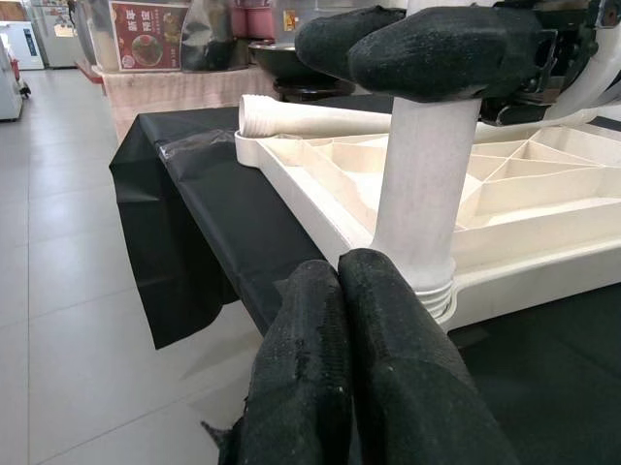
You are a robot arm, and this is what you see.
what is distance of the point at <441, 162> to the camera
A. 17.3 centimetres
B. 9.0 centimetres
A
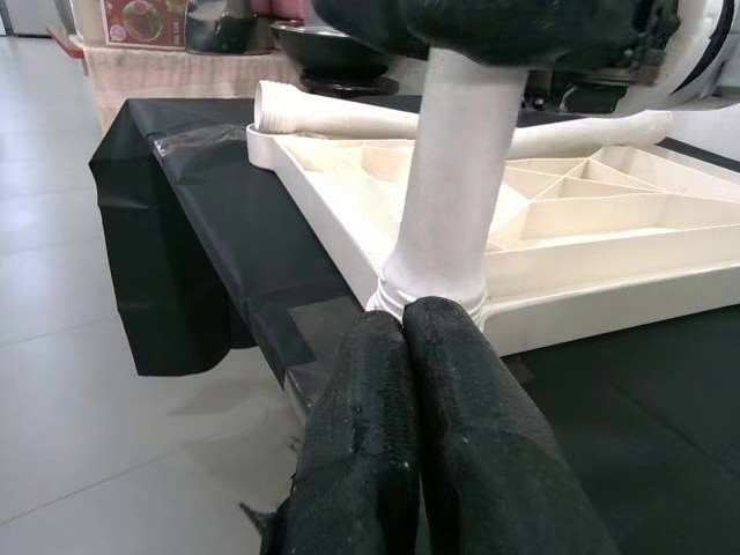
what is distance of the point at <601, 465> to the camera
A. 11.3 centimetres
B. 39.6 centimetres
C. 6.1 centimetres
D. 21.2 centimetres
D
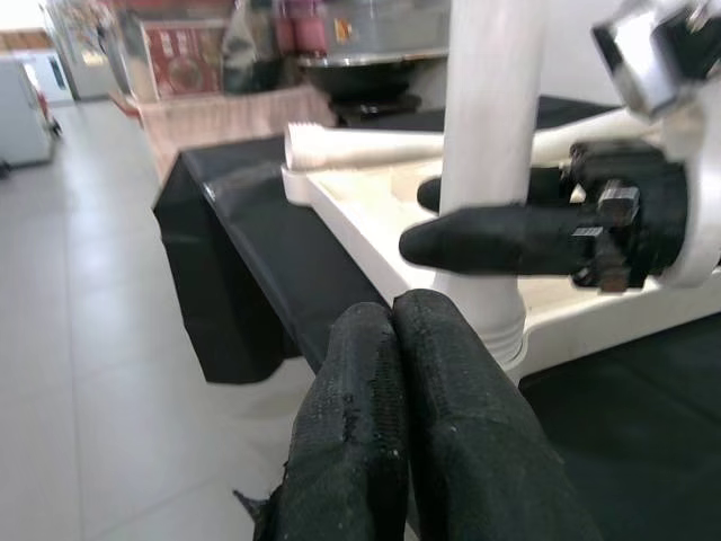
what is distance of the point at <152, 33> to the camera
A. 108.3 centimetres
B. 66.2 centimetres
A
